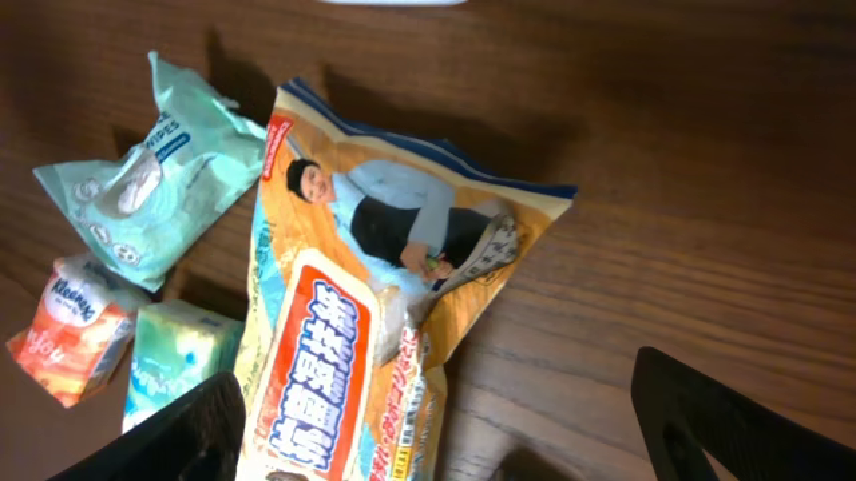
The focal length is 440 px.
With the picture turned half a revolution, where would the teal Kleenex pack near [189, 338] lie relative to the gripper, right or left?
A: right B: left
A
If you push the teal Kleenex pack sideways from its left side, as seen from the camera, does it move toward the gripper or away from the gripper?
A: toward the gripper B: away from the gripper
A
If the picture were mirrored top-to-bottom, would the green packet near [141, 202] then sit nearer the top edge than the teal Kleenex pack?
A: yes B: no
B
